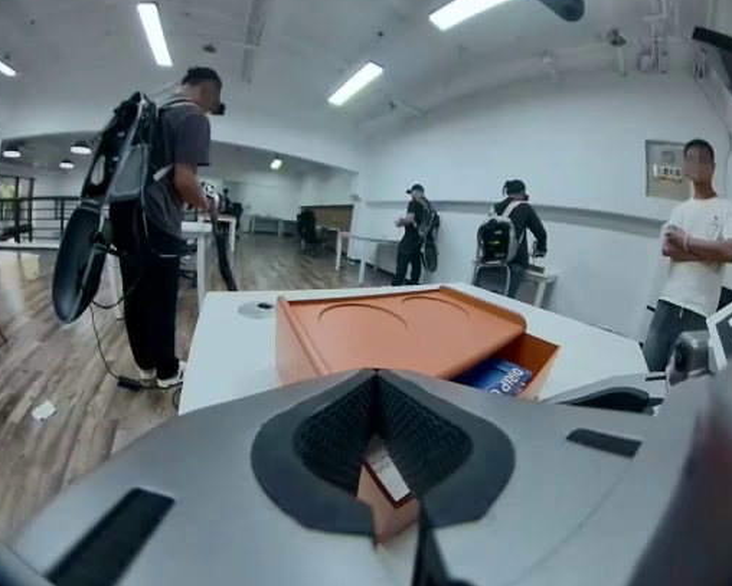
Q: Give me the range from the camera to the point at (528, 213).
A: 149.9 cm.
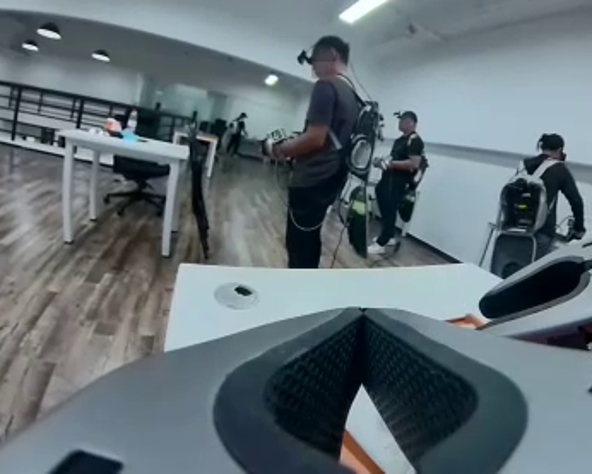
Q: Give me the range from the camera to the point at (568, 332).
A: 10.0 cm.
